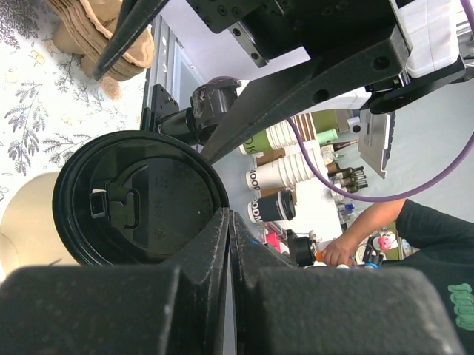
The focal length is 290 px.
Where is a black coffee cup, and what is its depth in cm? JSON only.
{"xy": [272, 207], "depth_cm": 78.9}
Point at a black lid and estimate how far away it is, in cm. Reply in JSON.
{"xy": [135, 194], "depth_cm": 16.1}
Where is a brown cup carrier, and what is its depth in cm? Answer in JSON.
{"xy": [84, 32], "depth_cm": 30.0}
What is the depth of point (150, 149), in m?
0.15
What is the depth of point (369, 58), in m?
0.14
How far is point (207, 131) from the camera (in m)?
0.43
